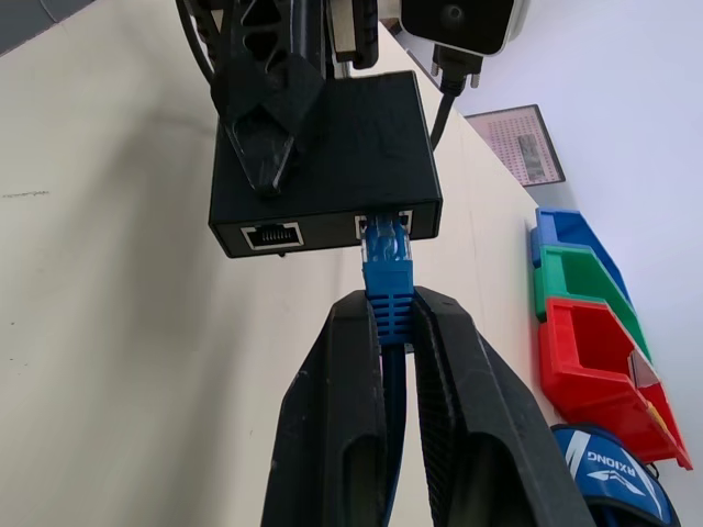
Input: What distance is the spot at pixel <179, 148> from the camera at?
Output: Around 0.24 m.
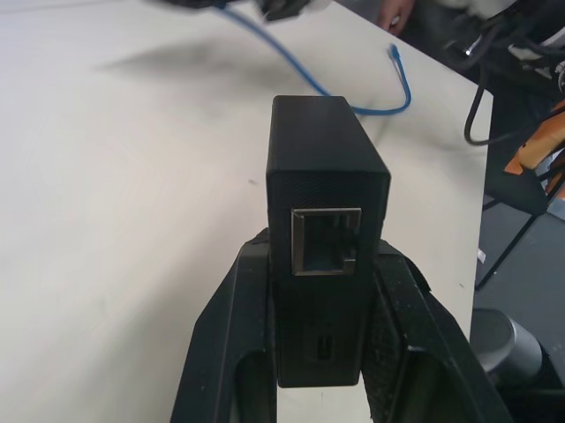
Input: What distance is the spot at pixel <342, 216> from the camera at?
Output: Around 0.06 m.
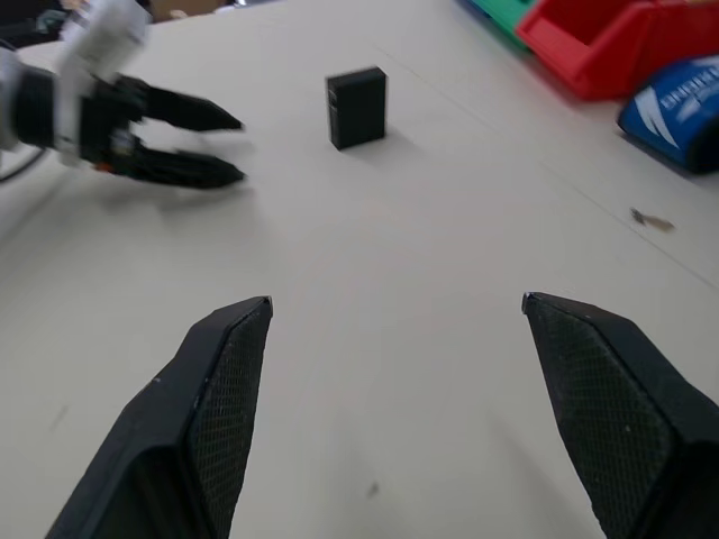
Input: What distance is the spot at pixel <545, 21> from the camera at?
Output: Around 0.41 m.
